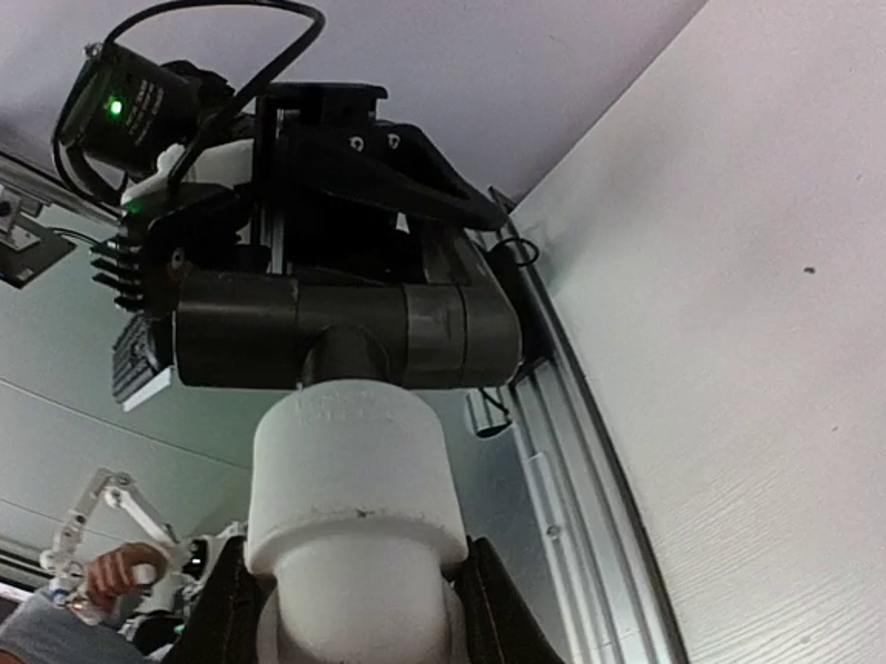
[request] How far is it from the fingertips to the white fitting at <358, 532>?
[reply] roughly 2.5 centimeters
